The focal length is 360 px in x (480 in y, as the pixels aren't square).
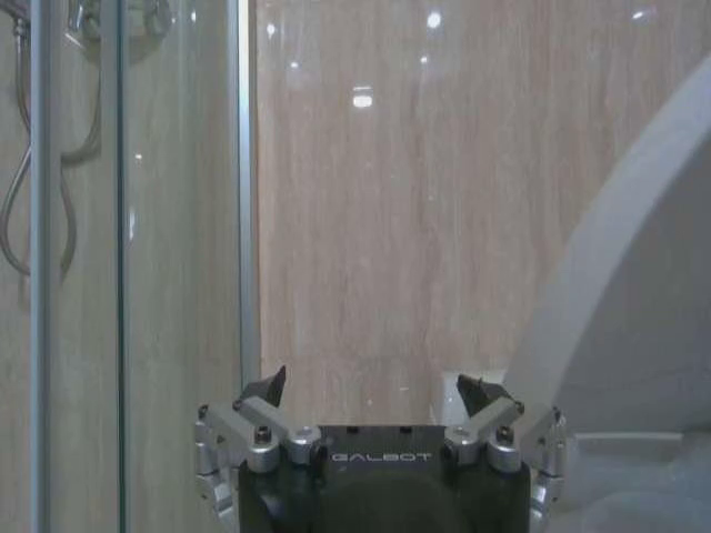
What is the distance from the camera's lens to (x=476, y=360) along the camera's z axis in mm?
728

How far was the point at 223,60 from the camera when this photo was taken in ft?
2.44

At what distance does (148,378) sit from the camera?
43.6 centimetres

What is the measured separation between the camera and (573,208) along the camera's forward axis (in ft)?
2.39

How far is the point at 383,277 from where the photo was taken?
0.76 m

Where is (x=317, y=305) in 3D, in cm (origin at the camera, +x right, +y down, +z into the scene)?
(-8.5, 5.1, 75.3)

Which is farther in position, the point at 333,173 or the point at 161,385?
the point at 333,173

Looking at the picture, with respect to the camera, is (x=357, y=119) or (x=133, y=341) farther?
(x=357, y=119)

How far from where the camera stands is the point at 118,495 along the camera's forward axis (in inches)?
14.36

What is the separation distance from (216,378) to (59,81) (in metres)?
0.41

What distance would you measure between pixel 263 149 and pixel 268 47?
0.18 meters

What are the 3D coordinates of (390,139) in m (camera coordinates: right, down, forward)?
(0.071, -0.218, 0.778)

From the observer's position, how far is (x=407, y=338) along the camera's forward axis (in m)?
0.75

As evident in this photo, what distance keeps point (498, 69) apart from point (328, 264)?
1.592 ft

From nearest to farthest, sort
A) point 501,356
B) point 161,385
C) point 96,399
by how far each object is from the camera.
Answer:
1. point 96,399
2. point 161,385
3. point 501,356

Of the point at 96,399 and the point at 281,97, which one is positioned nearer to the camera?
the point at 96,399

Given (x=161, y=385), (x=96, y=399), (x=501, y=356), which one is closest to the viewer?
(x=96, y=399)

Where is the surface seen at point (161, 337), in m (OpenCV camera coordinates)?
(-0.259, 0.063, 0.473)

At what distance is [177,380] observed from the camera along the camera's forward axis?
0.52 meters

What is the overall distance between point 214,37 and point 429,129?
47.1 centimetres

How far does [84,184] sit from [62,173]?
0.079 feet

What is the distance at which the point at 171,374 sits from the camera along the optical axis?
0.50 meters

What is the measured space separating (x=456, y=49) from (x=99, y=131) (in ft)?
2.24
